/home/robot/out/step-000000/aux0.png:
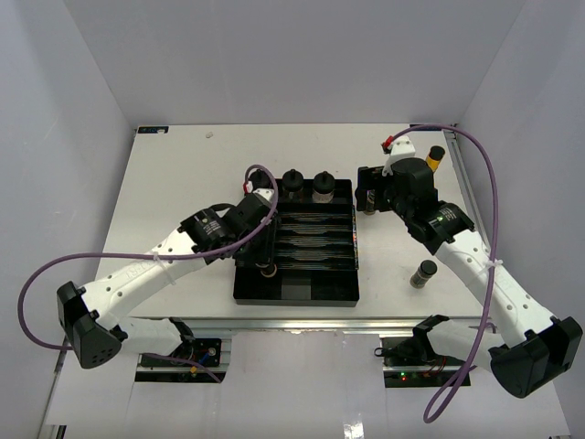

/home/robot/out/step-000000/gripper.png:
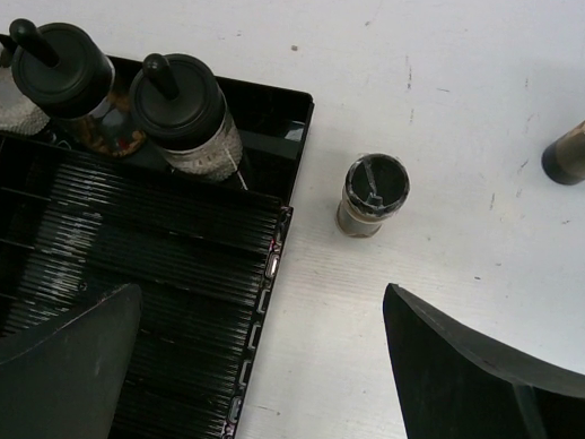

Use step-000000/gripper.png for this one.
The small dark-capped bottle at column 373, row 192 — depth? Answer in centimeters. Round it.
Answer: 29
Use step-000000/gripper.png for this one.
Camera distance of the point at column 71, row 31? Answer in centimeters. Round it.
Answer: 31
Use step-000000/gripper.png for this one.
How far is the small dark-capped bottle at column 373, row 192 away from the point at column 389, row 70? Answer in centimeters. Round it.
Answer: 18
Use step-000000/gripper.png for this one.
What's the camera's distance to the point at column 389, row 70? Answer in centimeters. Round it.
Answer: 42
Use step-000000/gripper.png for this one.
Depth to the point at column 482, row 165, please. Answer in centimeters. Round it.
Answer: 40
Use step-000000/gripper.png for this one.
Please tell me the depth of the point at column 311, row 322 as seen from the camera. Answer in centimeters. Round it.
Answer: 37
